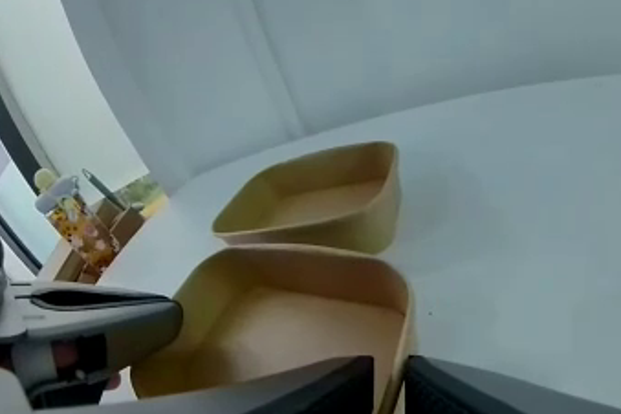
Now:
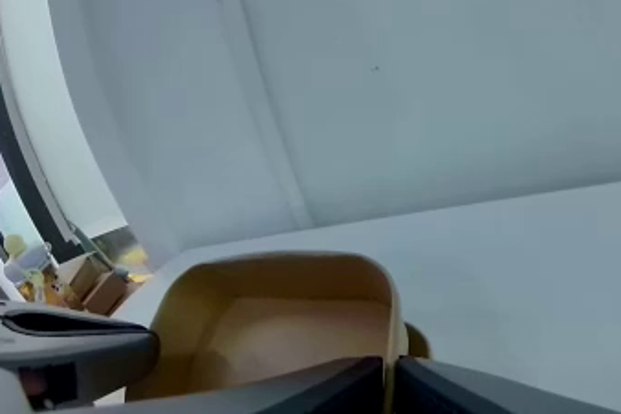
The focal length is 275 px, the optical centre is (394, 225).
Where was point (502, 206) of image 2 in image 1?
[464, 101]
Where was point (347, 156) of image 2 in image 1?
[333, 74]
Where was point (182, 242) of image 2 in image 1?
[191, 168]
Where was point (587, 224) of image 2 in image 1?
[530, 106]
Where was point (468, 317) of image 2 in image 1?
[430, 162]
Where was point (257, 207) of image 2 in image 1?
[257, 128]
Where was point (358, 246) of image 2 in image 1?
[346, 139]
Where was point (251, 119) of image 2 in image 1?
[249, 50]
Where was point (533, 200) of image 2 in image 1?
[490, 95]
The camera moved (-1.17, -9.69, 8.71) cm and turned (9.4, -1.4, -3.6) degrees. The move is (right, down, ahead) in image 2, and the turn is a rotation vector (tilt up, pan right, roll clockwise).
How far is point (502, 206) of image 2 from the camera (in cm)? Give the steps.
In image 1: (464, 101)
Lens distortion: too large to triangulate
Depth ≈ 35.8 cm
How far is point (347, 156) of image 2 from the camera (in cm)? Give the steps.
In image 1: (333, 74)
Lens distortion: too large to triangulate
Depth ≈ 42.1 cm
